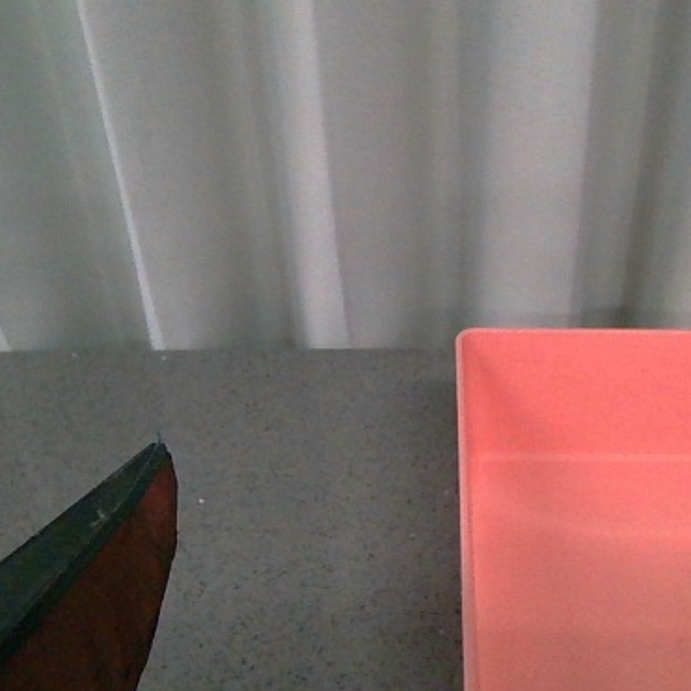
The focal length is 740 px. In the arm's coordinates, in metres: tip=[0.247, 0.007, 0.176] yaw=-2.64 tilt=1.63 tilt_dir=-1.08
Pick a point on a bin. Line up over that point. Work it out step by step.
Bin: pixel (650, 544)
Going straight down, the gripper lands: below the image
Gap right in the image ≈ 0.136 m
Gap up in the image ≈ 0.262 m
Image right, in the arm's axes = (cos(yaw), sin(yaw)) = (cos(-2.64), sin(-2.64)) = (-0.877, -0.481)
Image up, in the arm's axes = (-sin(yaw), cos(yaw)) = (0.481, -0.877)
Move = gap right * image right + gap up * image up = 0.136 * (-0.877, -0.481) + 0.262 * (0.481, -0.877) = (0.007, -0.295) m
Target = tip + move = (0.247, 0.007) + (0.007, -0.295) = (0.254, -0.288) m
Length of the move = sqrt(0.007^2 + (-0.295)^2) = 0.295 m
Already lined up (within 0.02 m)? 0.295 >= 0.02, so no
